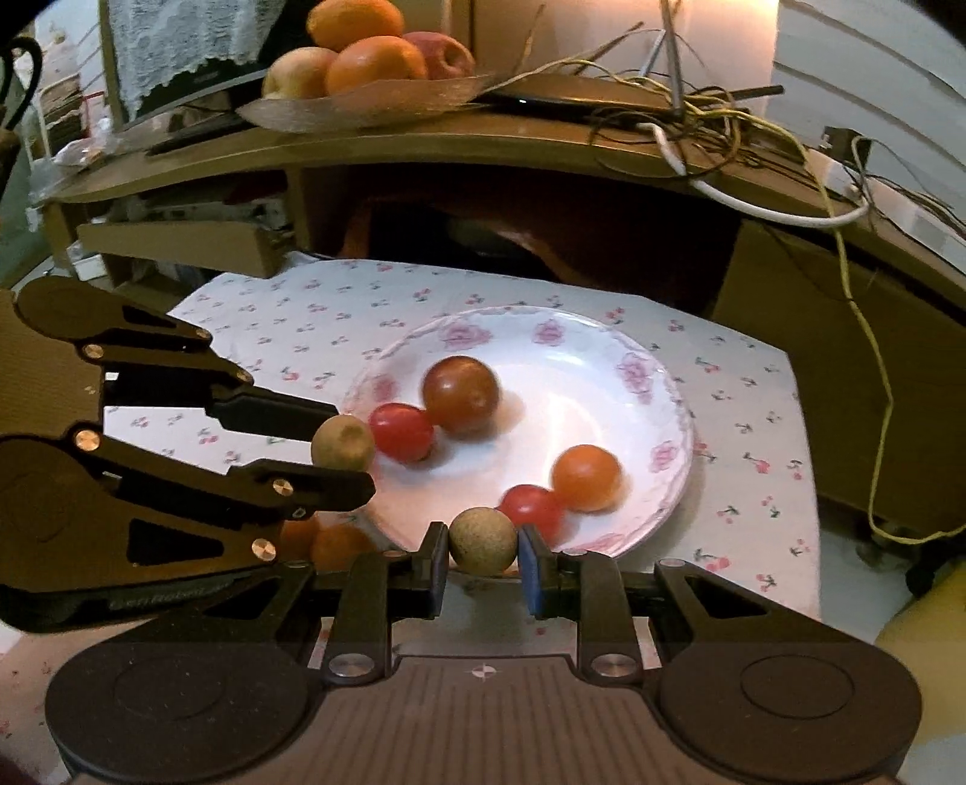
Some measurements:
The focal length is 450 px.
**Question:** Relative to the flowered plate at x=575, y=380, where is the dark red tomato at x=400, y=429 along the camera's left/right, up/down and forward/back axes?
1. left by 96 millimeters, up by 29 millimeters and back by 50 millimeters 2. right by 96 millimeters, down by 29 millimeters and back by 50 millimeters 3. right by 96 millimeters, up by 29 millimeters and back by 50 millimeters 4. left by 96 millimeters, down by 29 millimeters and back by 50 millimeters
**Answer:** 4

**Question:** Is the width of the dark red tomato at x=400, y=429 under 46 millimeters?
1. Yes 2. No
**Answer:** 1

